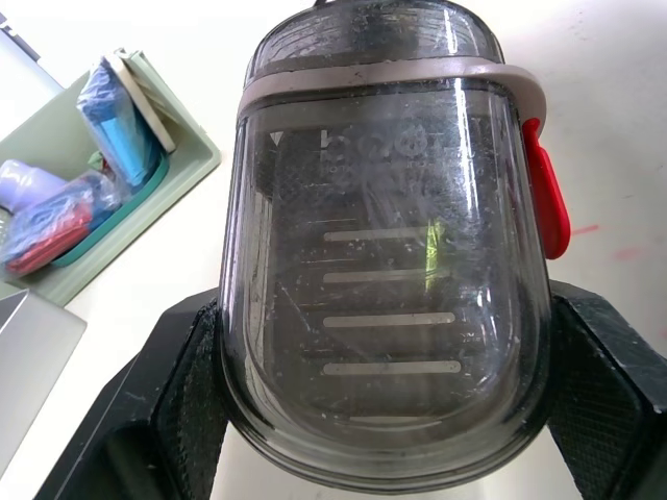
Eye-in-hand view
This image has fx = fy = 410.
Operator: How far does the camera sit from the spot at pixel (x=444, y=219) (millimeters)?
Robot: 74 mm
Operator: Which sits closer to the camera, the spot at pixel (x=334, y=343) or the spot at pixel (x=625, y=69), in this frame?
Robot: The spot at pixel (x=334, y=343)
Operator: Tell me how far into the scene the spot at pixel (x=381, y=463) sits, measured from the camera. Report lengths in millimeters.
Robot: 68 mm
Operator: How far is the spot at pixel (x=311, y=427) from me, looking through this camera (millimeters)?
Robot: 69 mm
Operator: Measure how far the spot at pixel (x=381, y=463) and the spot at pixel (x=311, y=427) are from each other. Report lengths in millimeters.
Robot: 13 mm
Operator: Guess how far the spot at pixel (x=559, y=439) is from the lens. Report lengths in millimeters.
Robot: 78 mm
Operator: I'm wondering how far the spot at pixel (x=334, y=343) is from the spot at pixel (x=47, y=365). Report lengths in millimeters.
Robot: 339 mm
